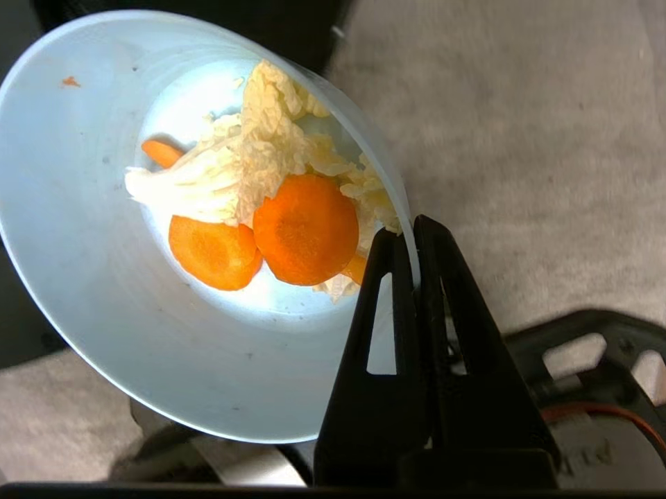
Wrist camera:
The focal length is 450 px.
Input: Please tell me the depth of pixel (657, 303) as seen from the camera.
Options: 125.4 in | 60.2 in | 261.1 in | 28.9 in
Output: 28.9 in
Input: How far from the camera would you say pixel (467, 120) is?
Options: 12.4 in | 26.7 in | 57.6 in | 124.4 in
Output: 26.7 in
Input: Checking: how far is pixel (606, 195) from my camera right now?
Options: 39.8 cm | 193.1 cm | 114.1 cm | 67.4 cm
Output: 67.4 cm
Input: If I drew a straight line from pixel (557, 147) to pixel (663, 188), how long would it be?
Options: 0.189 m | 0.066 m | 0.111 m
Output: 0.189 m
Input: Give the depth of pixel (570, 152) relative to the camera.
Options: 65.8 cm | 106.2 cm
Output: 65.8 cm
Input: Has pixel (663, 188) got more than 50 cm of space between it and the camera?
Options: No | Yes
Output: Yes
